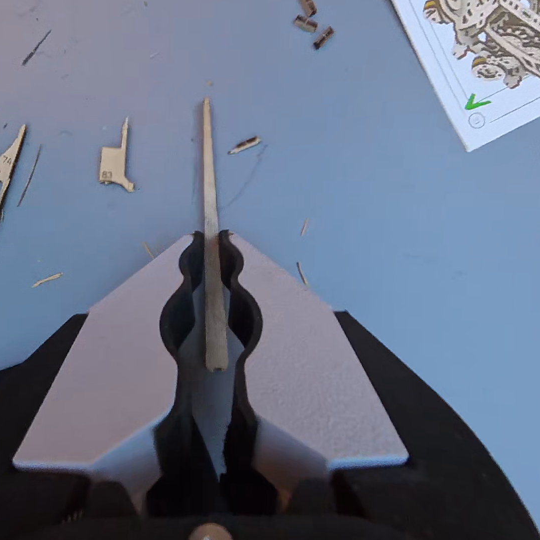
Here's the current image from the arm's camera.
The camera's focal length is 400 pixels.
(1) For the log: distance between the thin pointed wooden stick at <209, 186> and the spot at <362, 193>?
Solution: 6.1 centimeters
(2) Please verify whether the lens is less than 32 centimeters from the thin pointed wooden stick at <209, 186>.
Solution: yep
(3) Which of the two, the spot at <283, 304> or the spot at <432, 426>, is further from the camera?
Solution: the spot at <283, 304>
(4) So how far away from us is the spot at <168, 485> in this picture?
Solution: 14.0 centimeters
